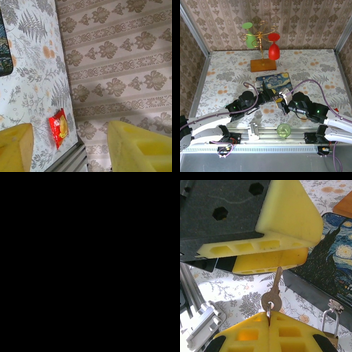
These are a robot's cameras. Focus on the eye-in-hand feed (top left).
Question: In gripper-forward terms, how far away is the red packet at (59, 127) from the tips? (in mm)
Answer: Around 304 mm.

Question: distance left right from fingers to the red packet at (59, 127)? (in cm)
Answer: Left 2.3 cm.

